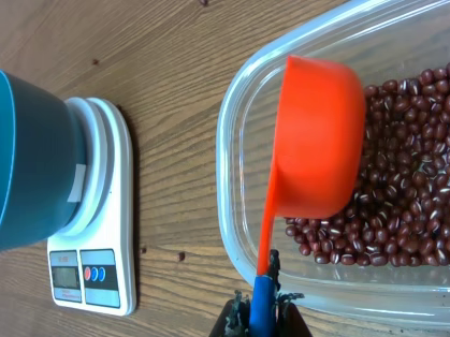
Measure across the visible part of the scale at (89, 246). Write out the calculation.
True size ≈ 21.1 cm
Edges: (87, 97), (92, 310)
Apparent size = √((92 − 87)² + (310 − 97)²) = 213 px
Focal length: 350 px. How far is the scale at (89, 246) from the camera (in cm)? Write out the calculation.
Depth = focal length × true size ÷ apparent size = 350 × 21.1 ÷ 213 = 34.7 cm
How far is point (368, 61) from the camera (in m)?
0.207
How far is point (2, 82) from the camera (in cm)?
32.2
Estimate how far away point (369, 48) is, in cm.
20.7
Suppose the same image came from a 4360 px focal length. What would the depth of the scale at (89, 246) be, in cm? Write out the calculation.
Depth = focal length × true size ÷ apparent size = 4360 × 21.1 ÷ 213 = 431.9 cm
